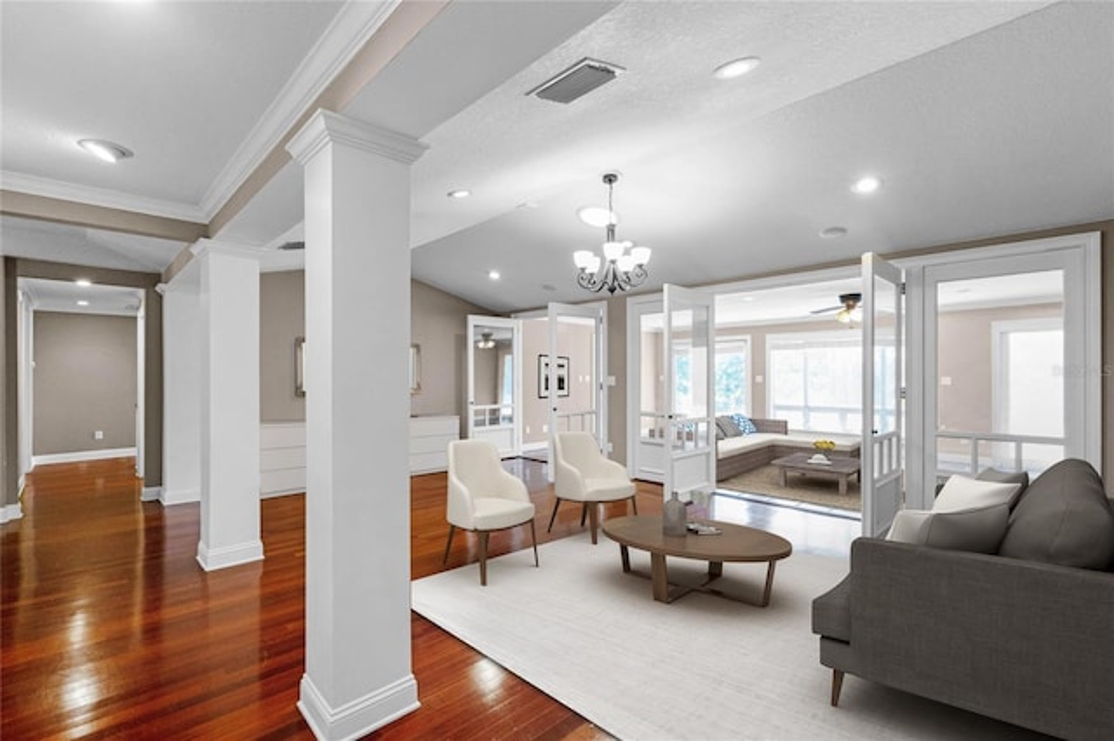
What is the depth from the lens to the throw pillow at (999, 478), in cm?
259.0
